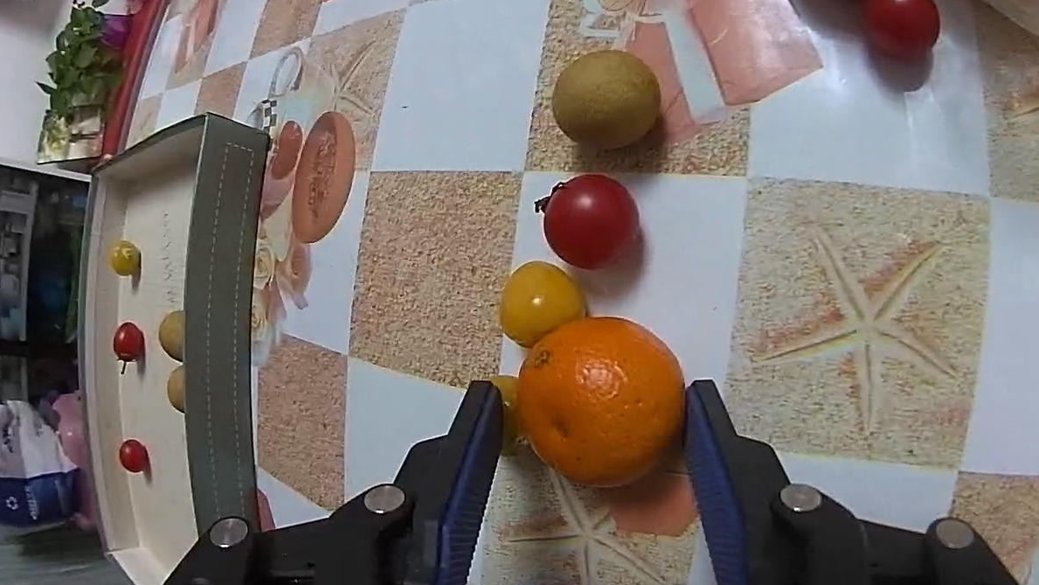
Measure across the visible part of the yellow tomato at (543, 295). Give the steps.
Actual span: about 2.2 cm
Edges: (499, 321), (573, 279)
Span in the image = sqrt((573 - 499)^2 + (321 - 279)^2) = 85 px
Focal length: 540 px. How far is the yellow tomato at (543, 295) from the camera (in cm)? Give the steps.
Depth = focal length * actual span / span in the image = 540 * 2.2 / 85 = 14.0 cm
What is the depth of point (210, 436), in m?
0.179
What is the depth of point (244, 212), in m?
0.202
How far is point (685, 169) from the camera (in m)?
0.134
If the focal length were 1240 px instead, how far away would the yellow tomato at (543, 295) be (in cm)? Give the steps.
Depth = focal length * actual span / span in the image = 1240 * 2.2 / 85 = 32.1 cm
